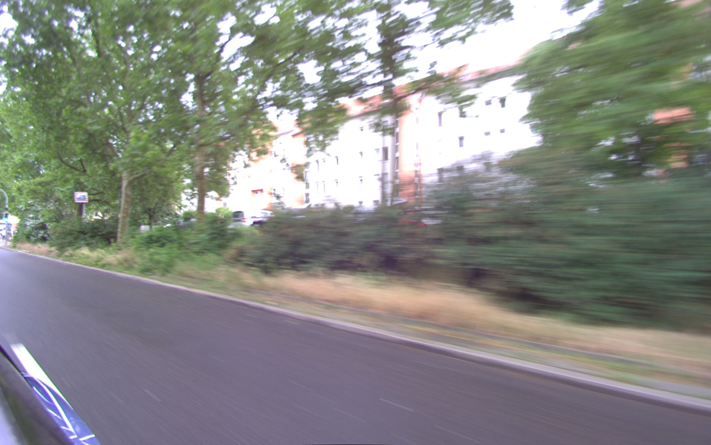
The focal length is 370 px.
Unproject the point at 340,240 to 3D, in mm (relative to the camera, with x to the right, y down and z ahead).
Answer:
(-173, 349, 7079)

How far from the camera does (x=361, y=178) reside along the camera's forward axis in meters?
40.5

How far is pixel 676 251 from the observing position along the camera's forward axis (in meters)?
4.06

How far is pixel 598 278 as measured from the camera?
432 centimetres

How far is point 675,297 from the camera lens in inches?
155

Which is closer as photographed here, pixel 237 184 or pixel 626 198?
pixel 626 198

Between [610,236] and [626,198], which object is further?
[626,198]

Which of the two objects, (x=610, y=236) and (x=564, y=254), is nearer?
(x=610, y=236)

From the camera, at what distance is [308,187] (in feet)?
159

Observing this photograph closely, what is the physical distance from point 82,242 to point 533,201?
21.4 metres

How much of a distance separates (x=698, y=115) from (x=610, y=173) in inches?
162

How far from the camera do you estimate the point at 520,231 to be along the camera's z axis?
4.98m

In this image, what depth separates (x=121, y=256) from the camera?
42.8 ft

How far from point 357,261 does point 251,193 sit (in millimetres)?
49523

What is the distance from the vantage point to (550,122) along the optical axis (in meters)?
5.53

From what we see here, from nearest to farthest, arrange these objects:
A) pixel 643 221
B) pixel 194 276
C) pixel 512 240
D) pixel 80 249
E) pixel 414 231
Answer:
pixel 643 221 → pixel 512 240 → pixel 414 231 → pixel 194 276 → pixel 80 249

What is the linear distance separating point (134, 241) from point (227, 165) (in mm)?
4315

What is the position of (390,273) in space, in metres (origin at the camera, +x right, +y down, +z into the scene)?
(0.75, 0.94, 6.83)

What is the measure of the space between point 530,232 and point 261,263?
19.8ft

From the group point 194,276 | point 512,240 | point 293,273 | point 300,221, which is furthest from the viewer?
point 194,276

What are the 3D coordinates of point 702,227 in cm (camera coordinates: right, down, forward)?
(368, 6, 386)

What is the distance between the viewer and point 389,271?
692cm

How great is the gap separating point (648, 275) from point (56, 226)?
28417mm
